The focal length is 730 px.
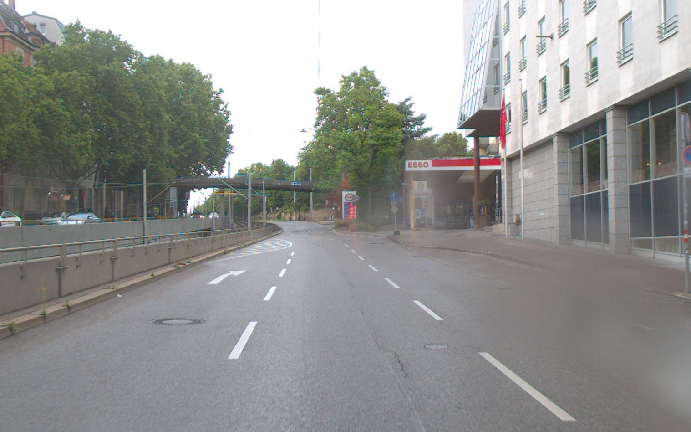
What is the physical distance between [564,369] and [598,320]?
174 inches

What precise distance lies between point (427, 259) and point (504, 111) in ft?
44.7

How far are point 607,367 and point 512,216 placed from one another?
1436 inches

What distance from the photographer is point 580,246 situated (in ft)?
104

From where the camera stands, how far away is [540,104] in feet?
121

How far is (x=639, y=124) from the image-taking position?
27875mm

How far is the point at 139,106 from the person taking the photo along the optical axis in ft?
253

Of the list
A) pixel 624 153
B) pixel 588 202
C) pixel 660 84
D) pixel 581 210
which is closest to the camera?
pixel 660 84

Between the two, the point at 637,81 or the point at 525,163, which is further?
the point at 525,163

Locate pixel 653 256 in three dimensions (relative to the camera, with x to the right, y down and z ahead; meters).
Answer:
(10.75, 1.35, 25.62)

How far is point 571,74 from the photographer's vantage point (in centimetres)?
3223

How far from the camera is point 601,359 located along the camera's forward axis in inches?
336

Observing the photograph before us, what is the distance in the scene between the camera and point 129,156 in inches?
2968

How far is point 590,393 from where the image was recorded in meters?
6.87

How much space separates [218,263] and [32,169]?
49040mm

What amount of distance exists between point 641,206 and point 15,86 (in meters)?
46.5

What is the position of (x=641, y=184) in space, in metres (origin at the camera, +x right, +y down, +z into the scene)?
(11.01, -1.10, 27.36)

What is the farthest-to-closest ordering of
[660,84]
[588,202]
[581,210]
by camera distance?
[581,210] > [588,202] > [660,84]

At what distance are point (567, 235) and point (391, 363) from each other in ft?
90.9

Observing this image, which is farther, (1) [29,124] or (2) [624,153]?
(1) [29,124]

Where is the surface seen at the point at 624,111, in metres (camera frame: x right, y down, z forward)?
(10.57, -3.74, 27.82)

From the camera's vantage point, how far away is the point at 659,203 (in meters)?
25.3

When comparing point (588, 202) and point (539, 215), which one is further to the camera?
point (539, 215)
